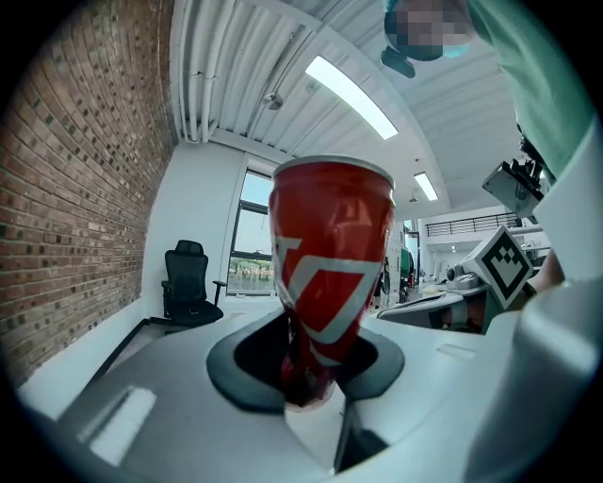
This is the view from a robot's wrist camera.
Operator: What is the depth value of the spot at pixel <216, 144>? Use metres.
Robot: It's 1.760 metres away.
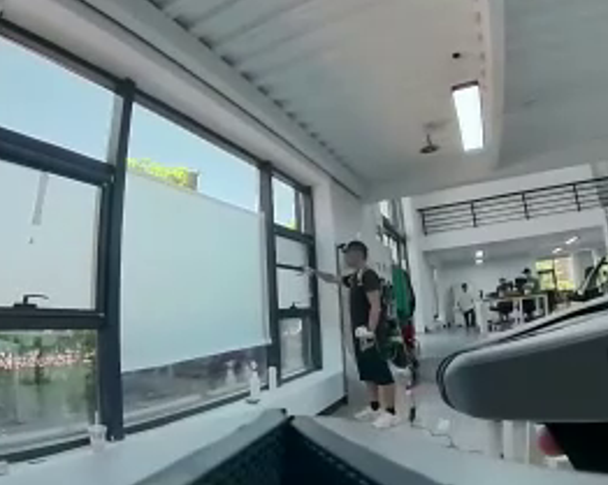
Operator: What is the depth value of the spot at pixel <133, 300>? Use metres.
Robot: It's 1.917 metres away.
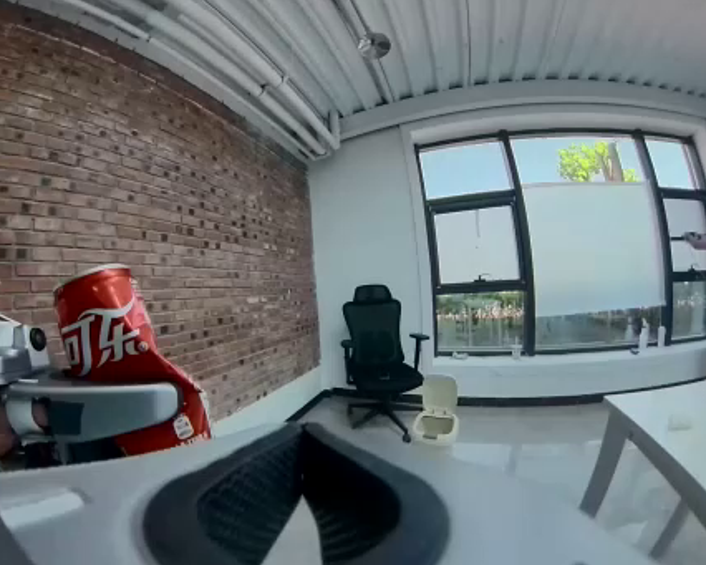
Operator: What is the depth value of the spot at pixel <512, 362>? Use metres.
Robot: It's 2.043 metres away.
